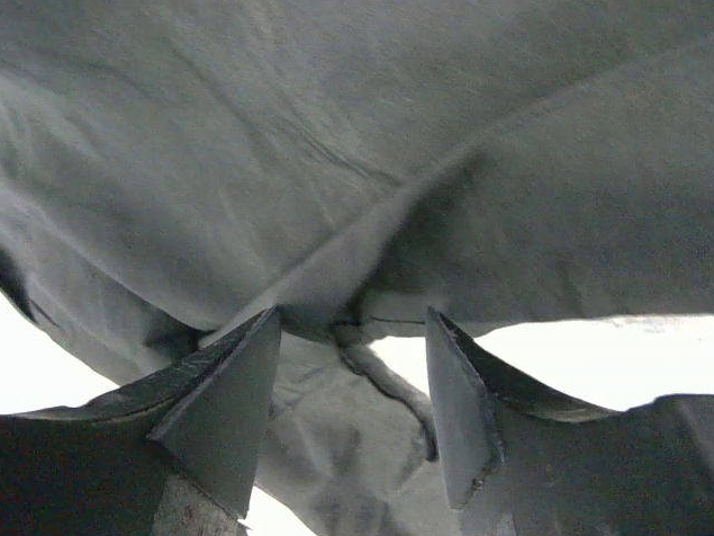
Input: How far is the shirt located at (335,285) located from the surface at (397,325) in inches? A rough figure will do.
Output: roughly 1 inch
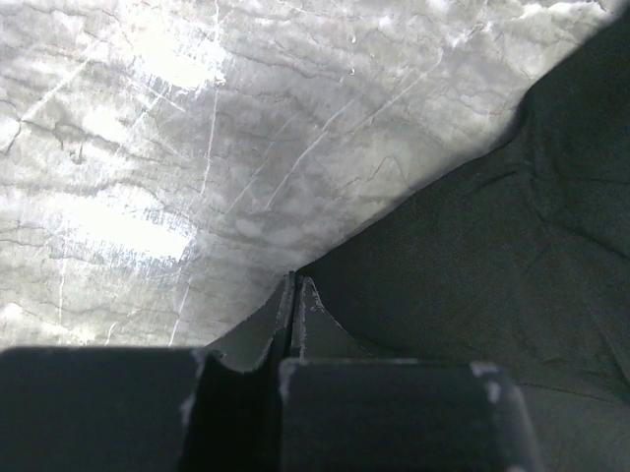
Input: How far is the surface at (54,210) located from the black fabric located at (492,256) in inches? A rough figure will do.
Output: roughly 7 inches
